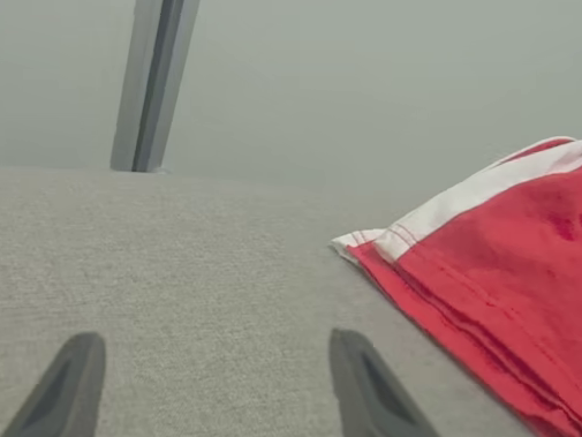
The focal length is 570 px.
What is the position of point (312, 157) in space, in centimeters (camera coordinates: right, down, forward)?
(2.8, -8.3, 81.6)

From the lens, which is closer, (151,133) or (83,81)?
(83,81)

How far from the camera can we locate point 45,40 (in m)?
0.55

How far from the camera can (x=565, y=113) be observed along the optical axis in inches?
41.28

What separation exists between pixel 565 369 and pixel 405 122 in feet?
2.16

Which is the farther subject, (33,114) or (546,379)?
(33,114)

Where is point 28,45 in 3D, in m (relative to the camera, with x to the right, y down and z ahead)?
(-0.252, -0.166, 0.545)

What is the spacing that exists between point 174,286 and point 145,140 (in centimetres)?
47.0

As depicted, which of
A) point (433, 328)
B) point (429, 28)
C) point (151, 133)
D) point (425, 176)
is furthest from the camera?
point (425, 176)

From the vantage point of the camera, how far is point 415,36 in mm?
801

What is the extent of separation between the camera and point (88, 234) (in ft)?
0.86

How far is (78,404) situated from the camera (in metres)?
0.08

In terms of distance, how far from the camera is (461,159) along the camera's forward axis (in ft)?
3.20

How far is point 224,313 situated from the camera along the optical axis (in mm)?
235

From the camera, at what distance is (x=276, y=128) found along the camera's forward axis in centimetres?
76.1

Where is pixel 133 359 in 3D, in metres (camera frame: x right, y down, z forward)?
(-0.056, 0.049, 0.192)

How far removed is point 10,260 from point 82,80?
414 mm

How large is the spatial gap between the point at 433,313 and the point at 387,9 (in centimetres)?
56.6

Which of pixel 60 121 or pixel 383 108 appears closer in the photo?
pixel 60 121

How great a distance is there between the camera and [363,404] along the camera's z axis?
0.08m

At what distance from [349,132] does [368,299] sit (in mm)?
565

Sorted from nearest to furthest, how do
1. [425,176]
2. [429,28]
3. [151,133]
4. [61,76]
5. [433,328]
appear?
1. [433,328]
2. [61,76]
3. [151,133]
4. [429,28]
5. [425,176]

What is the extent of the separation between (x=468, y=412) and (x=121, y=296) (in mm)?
149
